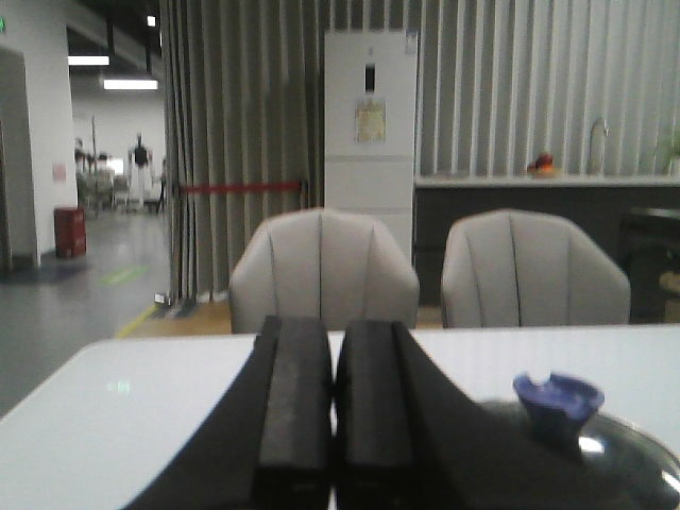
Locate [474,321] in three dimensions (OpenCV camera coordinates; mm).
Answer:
(336, 227, 1316)

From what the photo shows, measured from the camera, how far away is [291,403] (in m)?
0.086

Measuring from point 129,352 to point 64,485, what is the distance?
31.8 cm

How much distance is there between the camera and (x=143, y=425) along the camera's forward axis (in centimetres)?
59.0

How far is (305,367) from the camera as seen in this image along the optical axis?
0.096 metres

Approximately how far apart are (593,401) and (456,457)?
1.074 ft

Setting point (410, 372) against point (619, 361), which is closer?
point (410, 372)

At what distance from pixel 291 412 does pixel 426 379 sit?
24 mm

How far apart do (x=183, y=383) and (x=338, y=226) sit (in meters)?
0.765

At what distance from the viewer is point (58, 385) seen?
66.2 centimetres

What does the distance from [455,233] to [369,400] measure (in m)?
1.325

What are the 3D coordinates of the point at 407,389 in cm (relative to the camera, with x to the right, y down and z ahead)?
(1.2, 2.8, 9.1)

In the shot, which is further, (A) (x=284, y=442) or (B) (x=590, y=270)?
(B) (x=590, y=270)

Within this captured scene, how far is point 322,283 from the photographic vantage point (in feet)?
4.539

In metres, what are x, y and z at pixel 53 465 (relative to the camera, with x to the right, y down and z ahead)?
(-0.283, 0.231, 0.517)

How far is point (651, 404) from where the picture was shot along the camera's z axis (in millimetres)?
647

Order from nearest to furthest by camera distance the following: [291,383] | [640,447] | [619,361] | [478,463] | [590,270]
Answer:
[478,463], [291,383], [640,447], [619,361], [590,270]

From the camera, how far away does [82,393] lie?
0.644m

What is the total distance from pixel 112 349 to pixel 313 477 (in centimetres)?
82.9

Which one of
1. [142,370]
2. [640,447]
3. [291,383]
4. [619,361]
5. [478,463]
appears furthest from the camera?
[619,361]

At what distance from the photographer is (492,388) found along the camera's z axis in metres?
0.691

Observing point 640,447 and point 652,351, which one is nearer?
point 640,447

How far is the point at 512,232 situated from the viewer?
1410 mm
